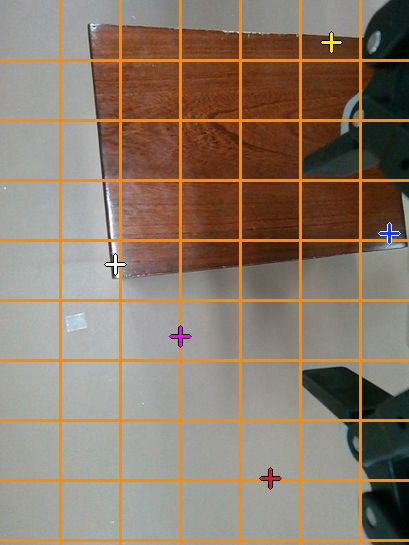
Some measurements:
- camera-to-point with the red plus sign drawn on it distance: 564 mm
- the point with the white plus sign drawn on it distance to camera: 323 mm
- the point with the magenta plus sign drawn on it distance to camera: 540 mm
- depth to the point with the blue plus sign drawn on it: 385 mm
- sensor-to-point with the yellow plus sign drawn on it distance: 382 mm
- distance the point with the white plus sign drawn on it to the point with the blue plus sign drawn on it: 313 mm
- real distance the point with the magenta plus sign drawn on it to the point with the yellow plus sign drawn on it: 450 mm
